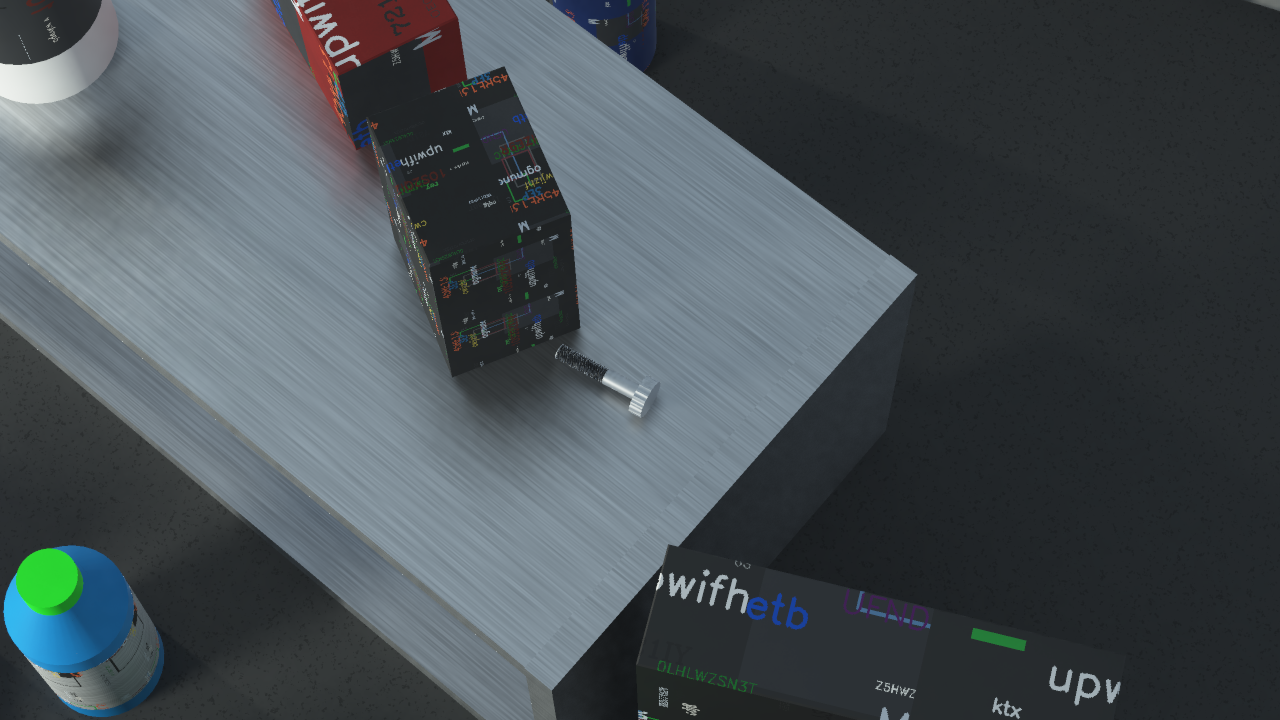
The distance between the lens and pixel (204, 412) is 1.46 m.
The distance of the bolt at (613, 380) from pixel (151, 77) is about 0.28 m.
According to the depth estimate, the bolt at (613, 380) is 1.25 m from the camera.
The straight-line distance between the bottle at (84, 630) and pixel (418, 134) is 0.33 m.
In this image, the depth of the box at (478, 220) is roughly 1.15 m.
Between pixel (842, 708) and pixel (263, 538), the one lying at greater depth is pixel (263, 538).
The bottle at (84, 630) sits 1.32 m from the camera.
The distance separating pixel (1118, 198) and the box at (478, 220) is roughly 0.51 m.
